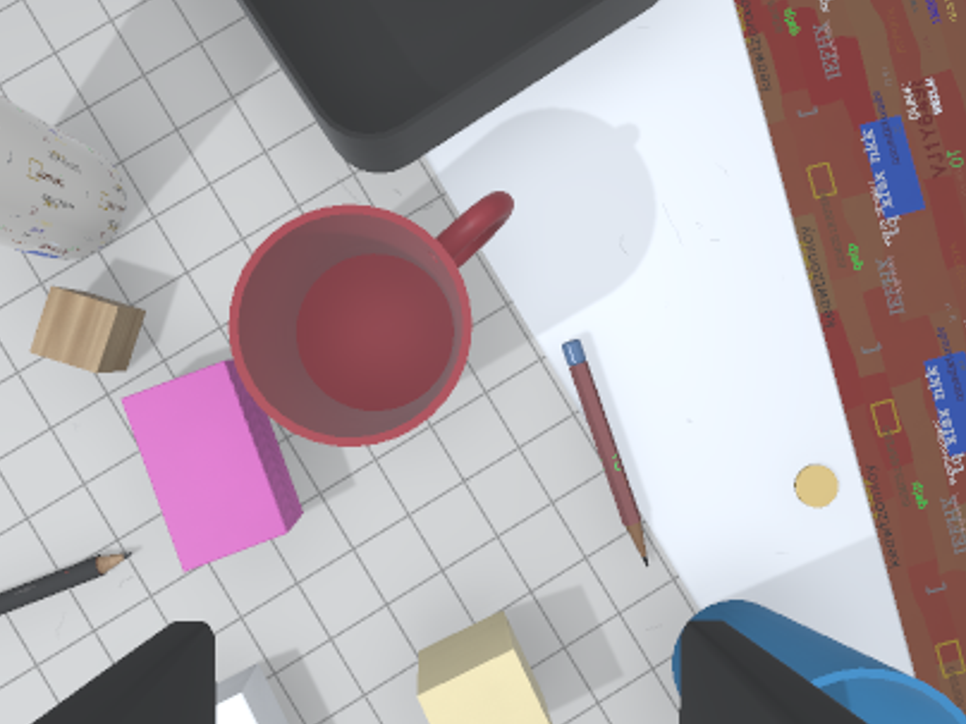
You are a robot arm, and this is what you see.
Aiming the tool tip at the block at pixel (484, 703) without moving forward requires 15 mm to the right and 108 mm down.
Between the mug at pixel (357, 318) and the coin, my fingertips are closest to the mug.
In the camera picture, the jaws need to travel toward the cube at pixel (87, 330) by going up.
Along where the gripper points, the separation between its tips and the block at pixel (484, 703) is 185 mm.
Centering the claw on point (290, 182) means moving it 73 mm to the left and 107 mm up.
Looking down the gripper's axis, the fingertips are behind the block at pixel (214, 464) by 195 mm.
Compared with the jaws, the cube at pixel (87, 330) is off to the left.
